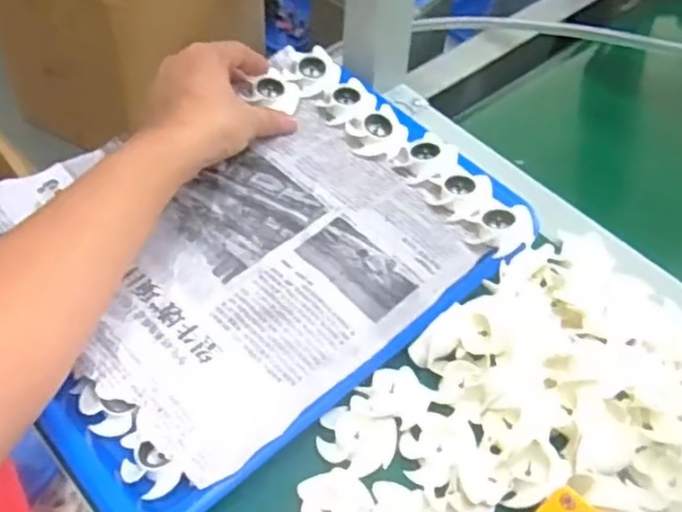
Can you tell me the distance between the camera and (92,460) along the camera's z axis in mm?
393

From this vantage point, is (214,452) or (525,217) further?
(525,217)

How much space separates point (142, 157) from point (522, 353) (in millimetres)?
247

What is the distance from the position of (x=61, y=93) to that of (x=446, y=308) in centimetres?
122.6

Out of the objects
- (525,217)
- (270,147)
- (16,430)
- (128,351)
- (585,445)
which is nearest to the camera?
(16,430)

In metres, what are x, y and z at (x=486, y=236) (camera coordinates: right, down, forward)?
(0.099, -0.013, 0.474)

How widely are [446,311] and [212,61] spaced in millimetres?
227

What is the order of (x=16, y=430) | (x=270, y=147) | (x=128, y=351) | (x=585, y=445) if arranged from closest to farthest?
(x=16, y=430) → (x=585, y=445) → (x=128, y=351) → (x=270, y=147)

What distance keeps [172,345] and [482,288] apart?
0.194m

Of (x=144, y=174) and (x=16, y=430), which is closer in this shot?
(x=16, y=430)

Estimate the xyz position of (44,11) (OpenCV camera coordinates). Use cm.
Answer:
(-53.3, -44.0, 127.6)

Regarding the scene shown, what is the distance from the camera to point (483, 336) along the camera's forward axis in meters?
0.422

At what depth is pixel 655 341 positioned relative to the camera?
437mm

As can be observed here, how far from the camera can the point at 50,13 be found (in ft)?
4.190

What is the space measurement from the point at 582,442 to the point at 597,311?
0.280ft

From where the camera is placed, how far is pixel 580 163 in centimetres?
103.5

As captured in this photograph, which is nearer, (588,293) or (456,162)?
(588,293)

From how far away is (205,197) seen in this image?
0.493 metres

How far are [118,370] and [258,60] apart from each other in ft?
0.846

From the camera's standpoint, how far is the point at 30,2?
126.4 cm

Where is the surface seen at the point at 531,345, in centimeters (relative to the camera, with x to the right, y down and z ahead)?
(11.4, 5.4, 42.0)

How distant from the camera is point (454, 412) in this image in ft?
1.366

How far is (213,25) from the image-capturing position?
144.3 cm
